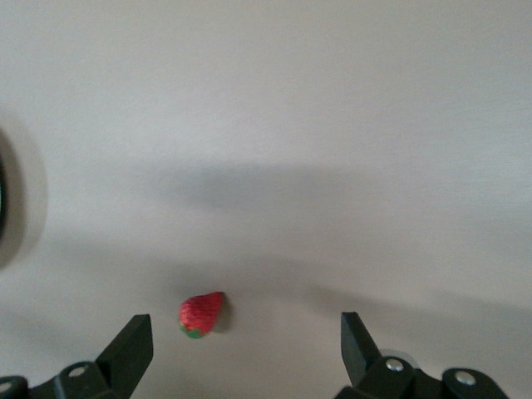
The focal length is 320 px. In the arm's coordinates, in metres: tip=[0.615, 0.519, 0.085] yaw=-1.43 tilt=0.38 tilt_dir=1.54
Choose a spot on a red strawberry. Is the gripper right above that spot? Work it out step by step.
Red strawberry: pixel (198, 311)
Where the gripper would land: (293, 274)
Offset right in the image ≈ -0.068 m
Offset up in the image ≈ -0.028 m
Image right, in the arm's axes = (cos(yaw), sin(yaw)) = (cos(-1.43), sin(-1.43)) = (0.140, -0.990)
Image up, in the arm's axes = (-sin(yaw), cos(yaw)) = (0.990, 0.140)
Move = offset right × image right + offset up × image up = -0.068 × (0.140, -0.990) + (-0.028) × (0.990, 0.140) = (-0.037, 0.063) m
Goal = tip + move = (0.615, 0.519) + (-0.037, 0.063) = (0.578, 0.582) m
Length of the move = √((-0.037)² + 0.063²) = 0.073 m
Lined up (within 0.02 m)? 0.073 ≥ 0.02, so no
